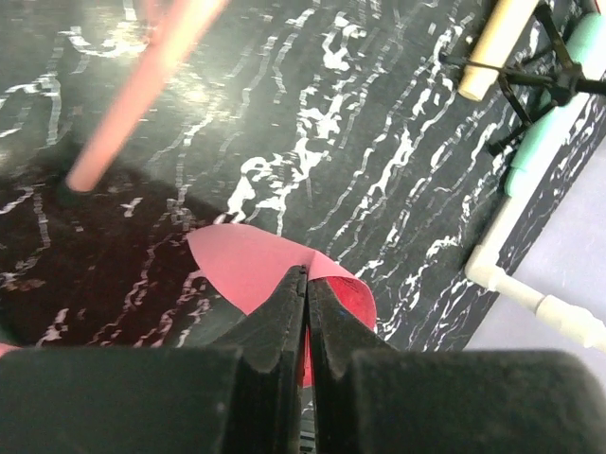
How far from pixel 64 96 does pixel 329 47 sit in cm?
19.5

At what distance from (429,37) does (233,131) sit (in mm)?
216

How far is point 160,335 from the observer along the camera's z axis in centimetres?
34.3

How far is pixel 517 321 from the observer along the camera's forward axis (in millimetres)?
671

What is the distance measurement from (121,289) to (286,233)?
0.145 m

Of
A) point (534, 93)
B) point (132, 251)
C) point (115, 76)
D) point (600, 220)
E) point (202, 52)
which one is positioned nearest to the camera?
point (115, 76)

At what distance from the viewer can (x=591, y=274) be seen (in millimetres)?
638

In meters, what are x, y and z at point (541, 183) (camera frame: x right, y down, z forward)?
(0.368, -0.068, 0.620)

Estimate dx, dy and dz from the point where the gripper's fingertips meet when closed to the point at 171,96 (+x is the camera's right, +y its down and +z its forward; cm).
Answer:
(-8.9, -10.7, 12.8)

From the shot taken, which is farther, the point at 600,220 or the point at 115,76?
the point at 600,220

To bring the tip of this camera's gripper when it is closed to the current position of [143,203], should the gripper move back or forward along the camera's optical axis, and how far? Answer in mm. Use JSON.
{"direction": "forward", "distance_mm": 145}

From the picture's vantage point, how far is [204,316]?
36.0 cm

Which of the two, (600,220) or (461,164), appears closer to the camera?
(461,164)

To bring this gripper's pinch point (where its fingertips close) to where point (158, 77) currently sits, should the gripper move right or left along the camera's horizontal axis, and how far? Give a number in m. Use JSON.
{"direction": "left", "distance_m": 0.058}

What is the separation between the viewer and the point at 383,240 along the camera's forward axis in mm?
458

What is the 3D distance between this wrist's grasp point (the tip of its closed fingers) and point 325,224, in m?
0.252

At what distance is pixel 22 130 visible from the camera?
0.239 metres

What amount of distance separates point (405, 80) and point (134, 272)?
29.4 cm

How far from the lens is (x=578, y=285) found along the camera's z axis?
64.2 cm

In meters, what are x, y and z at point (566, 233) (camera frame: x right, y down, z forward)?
(0.457, 0.011, 0.693)

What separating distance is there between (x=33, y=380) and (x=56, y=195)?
26.7 centimetres

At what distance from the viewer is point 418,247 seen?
50.1cm

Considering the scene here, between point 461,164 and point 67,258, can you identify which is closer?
point 67,258

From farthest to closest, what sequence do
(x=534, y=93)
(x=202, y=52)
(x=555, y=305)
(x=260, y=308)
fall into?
(x=534, y=93) > (x=555, y=305) > (x=202, y=52) > (x=260, y=308)

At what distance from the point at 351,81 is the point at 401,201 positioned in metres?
0.153

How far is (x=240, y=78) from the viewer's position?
0.981 ft

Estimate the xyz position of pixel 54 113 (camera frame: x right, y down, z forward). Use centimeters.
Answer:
(-14.8, -6.7, 24.5)
